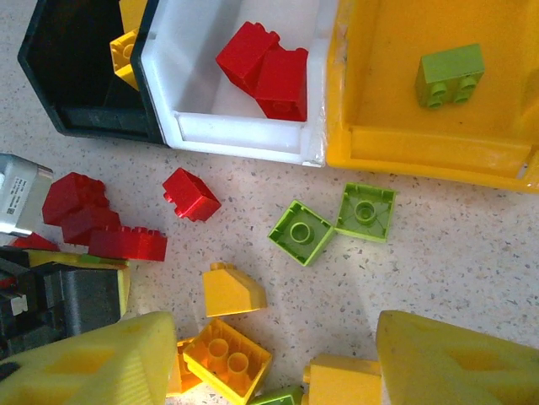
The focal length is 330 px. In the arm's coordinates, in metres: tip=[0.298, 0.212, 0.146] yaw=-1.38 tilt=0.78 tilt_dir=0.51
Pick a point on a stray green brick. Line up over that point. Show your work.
Stray green brick: at (301, 232)
Going straight down, the gripper lands at: (335, 310)
Error right in the image ≈ -0.017 m
Error up in the image ≈ 0.049 m
Image right, in the arm's axes = (cos(yaw), sin(yaw)) = (cos(-1.38), sin(-1.38)) = (0.190, -0.982)
Image up, in the arm's axes = (-sin(yaw), cos(yaw)) = (0.982, 0.190)
Move = error right × image right + error up × image up = -0.017 × (0.190, -0.982) + 0.049 × (0.982, 0.190) = (0.045, 0.026) m
Target = tip + move = (0.298, 0.212) + (0.045, 0.026) = (0.343, 0.238) m
Distance to move = √(0.045² + 0.026²) = 0.052 m
Lined up before the move (within 0.02 m)? 0.052 ≥ 0.02, so no
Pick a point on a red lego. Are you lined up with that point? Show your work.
Red lego: at (188, 191)
Going straight down, the gripper lands at: (335, 310)
Error right in the image ≈ -0.094 m
Error up in the image ≈ 0.080 m
Image right, in the arm's axes = (cos(yaw), sin(yaw)) = (cos(-1.38), sin(-1.38)) = (0.190, -0.982)
Image up, in the arm's axes = (-sin(yaw), cos(yaw)) = (0.982, 0.190)
Move = error right × image right + error up × image up = -0.094 × (0.190, -0.982) + 0.080 × (0.982, 0.190) = (0.061, 0.108) m
Target = tip + move = (0.298, 0.212) + (0.061, 0.108) = (0.359, 0.320) m
Distance to move = √(0.061² + 0.108²) = 0.124 m
Lined up (within 0.02 m)? 0.124 ≥ 0.02, so no
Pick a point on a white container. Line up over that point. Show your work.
White container: at (242, 128)
Going straight down, the gripper lands at: (335, 310)
Error right in the image ≈ -0.049 m
Error up in the image ≈ 0.116 m
Image right, in the arm's axes = (cos(yaw), sin(yaw)) = (cos(-1.38), sin(-1.38)) = (0.190, -0.982)
Image up, in the arm's axes = (-sin(yaw), cos(yaw)) = (0.982, 0.190)
Move = error right × image right + error up × image up = -0.049 × (0.190, -0.982) + 0.116 × (0.982, 0.190) = (0.105, 0.070) m
Target = tip + move = (0.298, 0.212) + (0.105, 0.070) = (0.403, 0.282) m
Distance to move = √(0.105² + 0.070²) = 0.126 m
Lined up before the move (within 0.02 m)? 0.126 ≥ 0.02, so no
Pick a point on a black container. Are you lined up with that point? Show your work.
Black container: at (64, 54)
Going straight down, the gripper lands at: (335, 310)
Error right in the image ≈ -0.206 m
Error up in the image ≈ 0.206 m
Image right, in the arm's axes = (cos(yaw), sin(yaw)) = (cos(-1.38), sin(-1.38)) = (0.190, -0.982)
Image up, in the arm's axes = (-sin(yaw), cos(yaw)) = (0.982, 0.190)
Move = error right × image right + error up × image up = -0.206 × (0.190, -0.982) + 0.206 × (0.982, 0.190) = (0.163, 0.241) m
Target = tip + move = (0.298, 0.212) + (0.163, 0.241) = (0.461, 0.453) m
Distance to move = √(0.163² + 0.241²) = 0.291 m
Lined up (within 0.02 m)? 0.291 ≥ 0.02, so no
